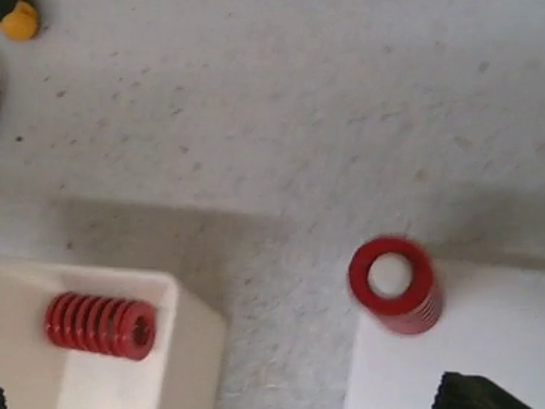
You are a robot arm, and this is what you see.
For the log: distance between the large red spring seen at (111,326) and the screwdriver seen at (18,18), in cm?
23.3 centimetres.
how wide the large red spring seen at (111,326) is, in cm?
2.7 centimetres.
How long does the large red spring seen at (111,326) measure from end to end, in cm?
5.8 centimetres.
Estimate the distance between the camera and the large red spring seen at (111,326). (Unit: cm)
28.9 centimetres.
